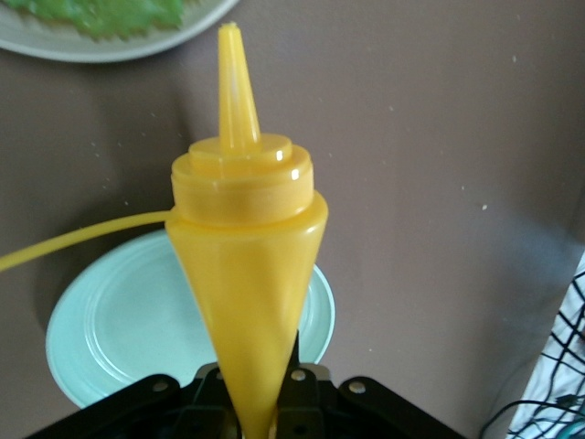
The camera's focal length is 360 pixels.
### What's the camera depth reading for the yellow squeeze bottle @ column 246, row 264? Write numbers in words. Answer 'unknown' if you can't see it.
one hundred three millimetres

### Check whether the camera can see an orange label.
nope

